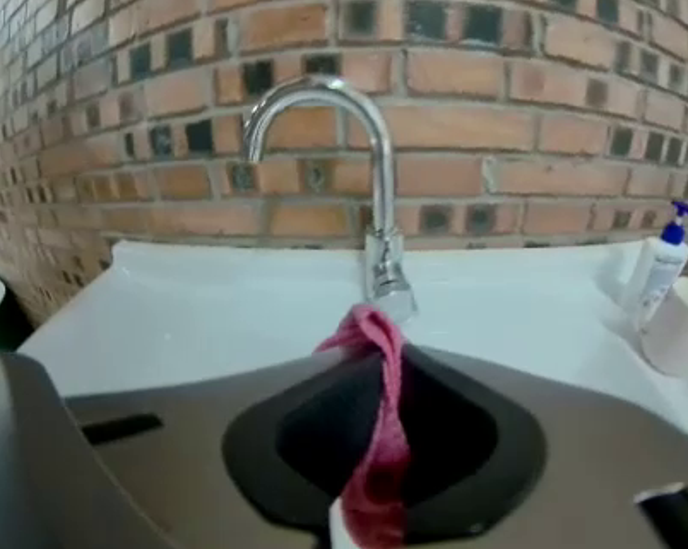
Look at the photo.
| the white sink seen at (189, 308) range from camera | 378 millimeters |
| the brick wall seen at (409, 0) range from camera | 170 millimeters |
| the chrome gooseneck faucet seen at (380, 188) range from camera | 240 millimeters |
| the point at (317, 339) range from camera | 332 millimeters |
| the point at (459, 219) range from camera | 321 millimeters |
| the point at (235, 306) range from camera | 369 millimeters |
